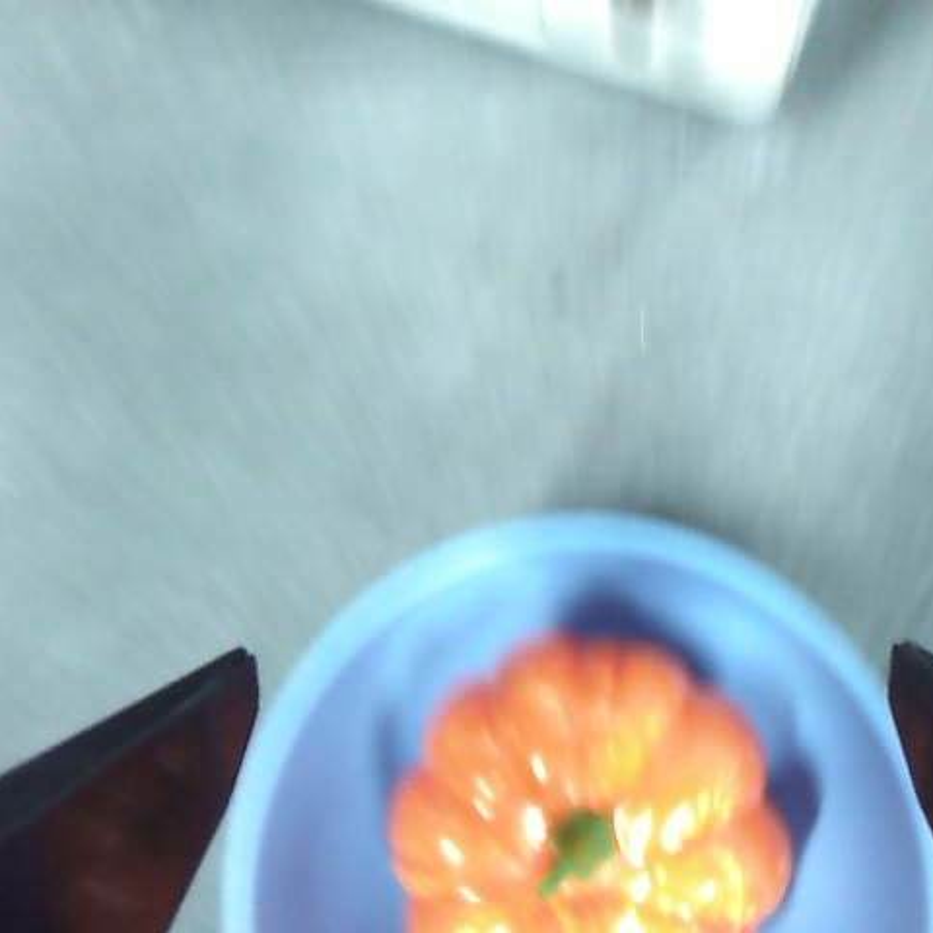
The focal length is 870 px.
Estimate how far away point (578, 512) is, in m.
0.24
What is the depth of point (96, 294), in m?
0.26
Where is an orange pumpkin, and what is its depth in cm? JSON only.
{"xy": [586, 795], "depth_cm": 16.6}
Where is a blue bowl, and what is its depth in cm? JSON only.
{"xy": [434, 626], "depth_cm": 19.6}
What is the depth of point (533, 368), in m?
0.24
